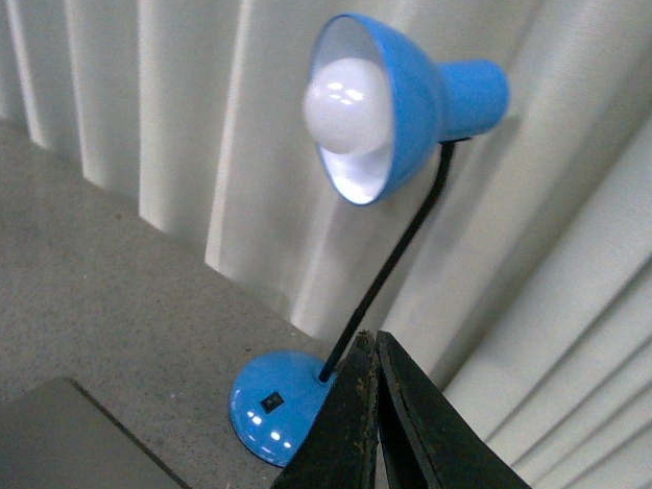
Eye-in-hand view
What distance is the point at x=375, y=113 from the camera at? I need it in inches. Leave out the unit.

9.7

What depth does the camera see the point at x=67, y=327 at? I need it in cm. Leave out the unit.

46.5

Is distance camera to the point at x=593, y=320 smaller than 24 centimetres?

No

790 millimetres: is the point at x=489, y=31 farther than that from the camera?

No

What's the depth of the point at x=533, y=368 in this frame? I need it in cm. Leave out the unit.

39.3

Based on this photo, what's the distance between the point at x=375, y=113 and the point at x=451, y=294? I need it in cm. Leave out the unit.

23.5

